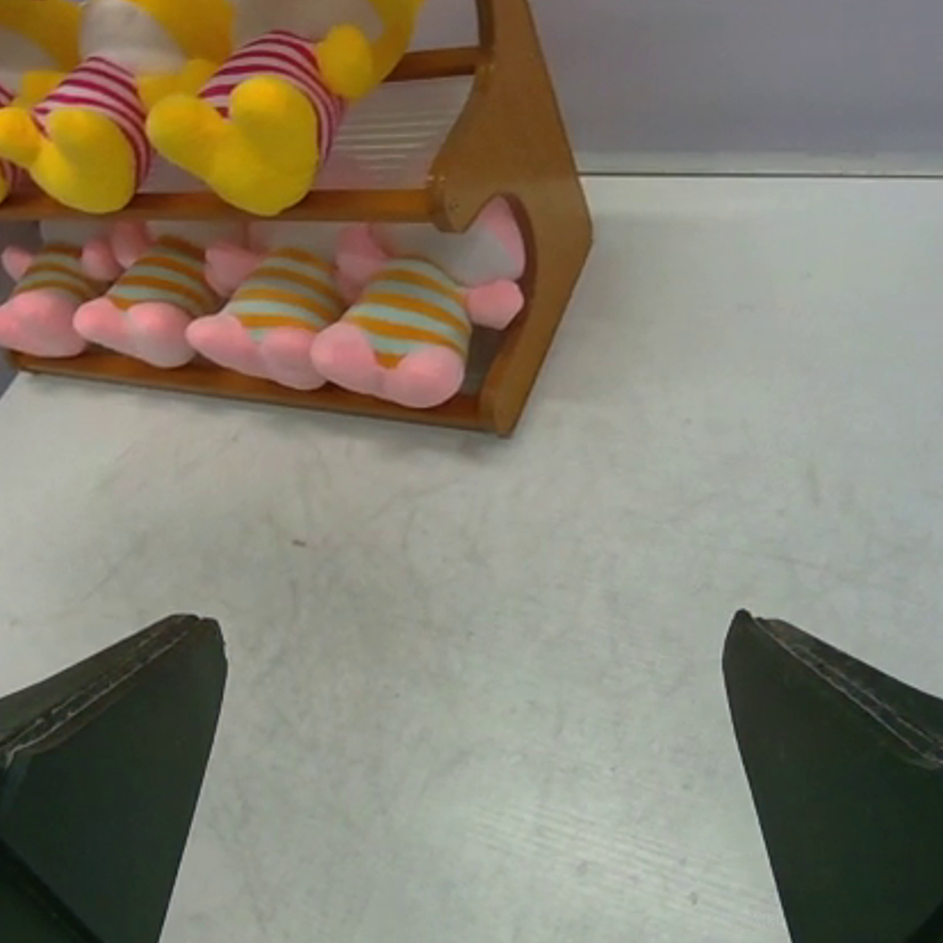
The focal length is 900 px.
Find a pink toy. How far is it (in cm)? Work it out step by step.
Pixel: (429, 283)
Opposite edges: (340, 271), (510, 320)
Apparent span = sqrt((510 - 340)^2 + (320 - 271)^2) = 177 px
Actual span: about 12.0 cm
Depth = focal length * actual span / apparent span = 900 * 12.0 / 177 = 61.0 cm
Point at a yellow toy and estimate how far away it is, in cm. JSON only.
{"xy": [156, 21], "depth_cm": 54.9}
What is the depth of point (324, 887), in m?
0.468
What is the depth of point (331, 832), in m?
0.482
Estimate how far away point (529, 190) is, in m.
0.551
